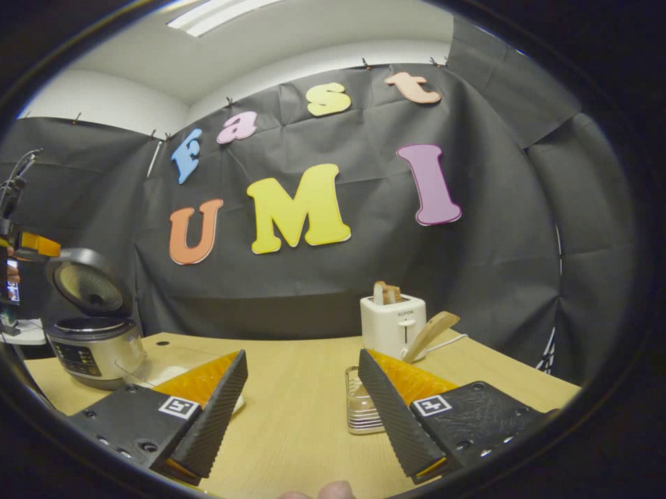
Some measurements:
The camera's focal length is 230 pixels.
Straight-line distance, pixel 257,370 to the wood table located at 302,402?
206 millimeters.
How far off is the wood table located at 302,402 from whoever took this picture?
322 millimeters.
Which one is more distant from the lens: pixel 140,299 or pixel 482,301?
Pixel 140,299.
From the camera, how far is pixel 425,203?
675 millimeters.
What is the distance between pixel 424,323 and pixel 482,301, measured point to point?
325 millimeters.
